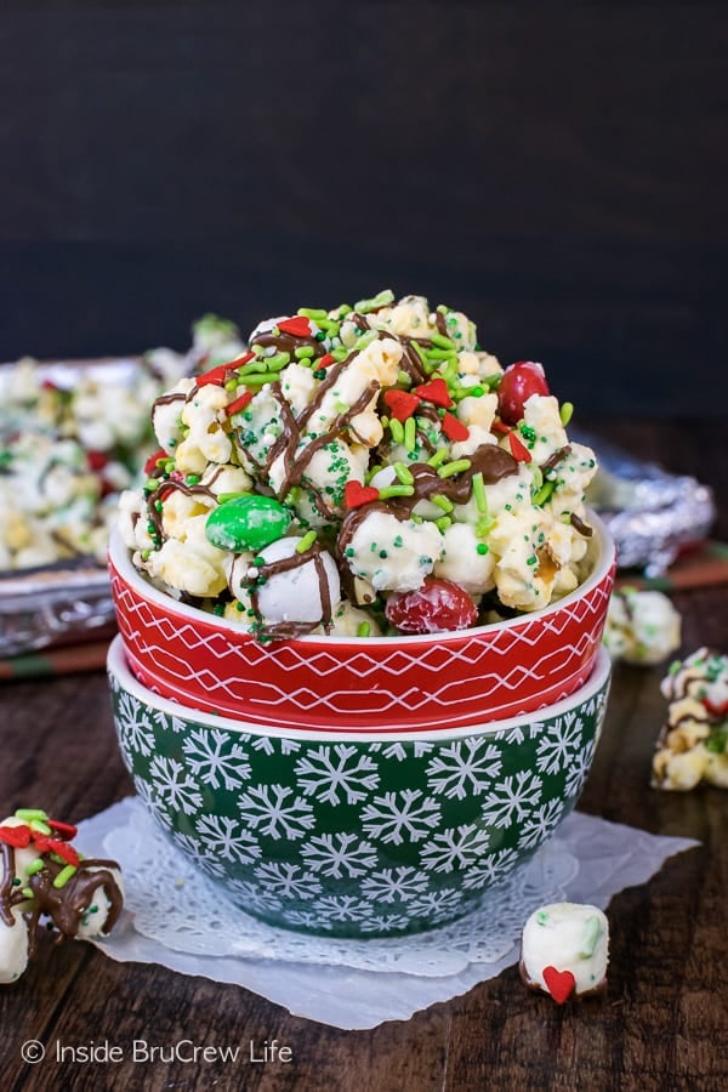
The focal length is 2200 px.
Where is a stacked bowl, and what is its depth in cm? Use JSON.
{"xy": [359, 751], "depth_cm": 53.1}
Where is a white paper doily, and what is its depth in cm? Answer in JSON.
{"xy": [350, 967], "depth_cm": 56.2}
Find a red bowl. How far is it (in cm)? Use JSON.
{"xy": [364, 663], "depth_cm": 52.4}
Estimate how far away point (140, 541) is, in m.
0.57
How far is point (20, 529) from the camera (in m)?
0.84
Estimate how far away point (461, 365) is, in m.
0.57
